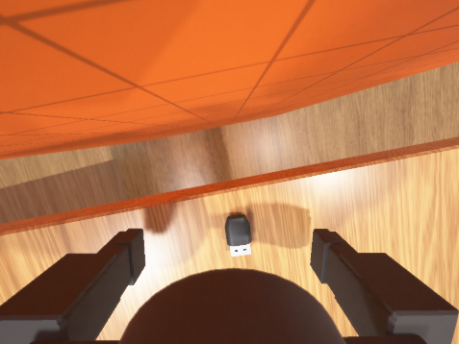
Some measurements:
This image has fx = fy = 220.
[request] Estimate the distance between the fingertips and the plug at pixel column 238, row 234. Tell me briefly.
[reply] Estimated at 0.5 inches.
[request] offset fingertips→the spot at pixel column 134, row 211, gripper frame, all three axes
Use a full sentence.
[reply] Go 2.6 inches to the left, 0.7 inches up and 0.7 inches forward.
[request] Is the spot at pixel column 302, row 280 beyond where the jaws end up after a 2 inches advance along their pointing direction?
[reply] No
